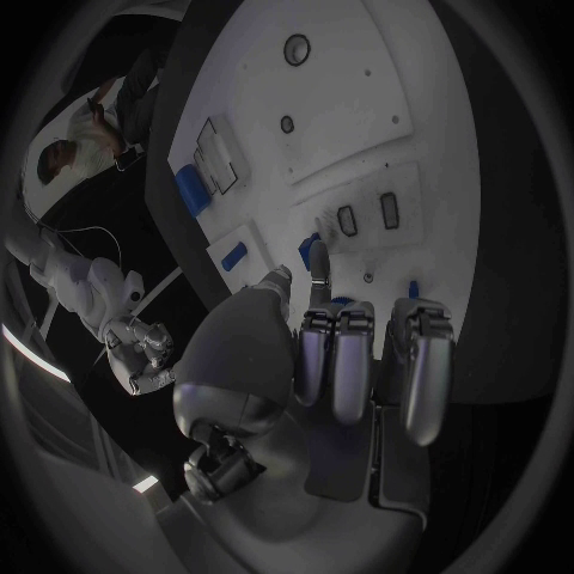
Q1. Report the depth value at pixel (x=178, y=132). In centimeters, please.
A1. 17.9cm.

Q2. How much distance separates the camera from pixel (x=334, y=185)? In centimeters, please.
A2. 12.9cm.

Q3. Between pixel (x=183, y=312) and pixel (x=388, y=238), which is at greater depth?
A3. Pixel (x=183, y=312).

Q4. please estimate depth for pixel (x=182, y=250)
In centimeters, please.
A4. 46.0cm.

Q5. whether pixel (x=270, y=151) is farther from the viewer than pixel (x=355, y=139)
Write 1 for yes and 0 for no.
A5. 1

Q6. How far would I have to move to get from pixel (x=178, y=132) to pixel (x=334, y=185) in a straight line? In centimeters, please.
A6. 26.0cm.

